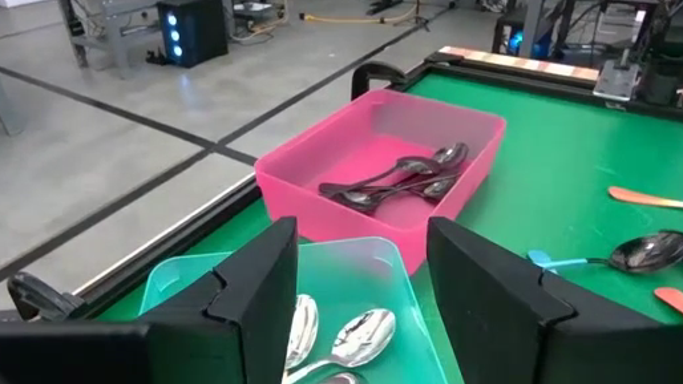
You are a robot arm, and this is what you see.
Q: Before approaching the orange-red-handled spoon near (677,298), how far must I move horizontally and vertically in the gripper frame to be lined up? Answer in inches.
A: The gripper should go 11.1 inches right and 6.7 inches down.
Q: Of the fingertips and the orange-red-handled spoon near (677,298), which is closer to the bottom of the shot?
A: The orange-red-handled spoon near (677,298) is closer to the bottom edge than the fingertips.
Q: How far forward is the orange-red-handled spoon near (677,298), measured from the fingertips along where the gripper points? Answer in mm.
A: Approximately 195 millimetres.
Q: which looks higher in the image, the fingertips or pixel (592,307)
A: In the image, the fingertips appear higher than pixel (592,307).
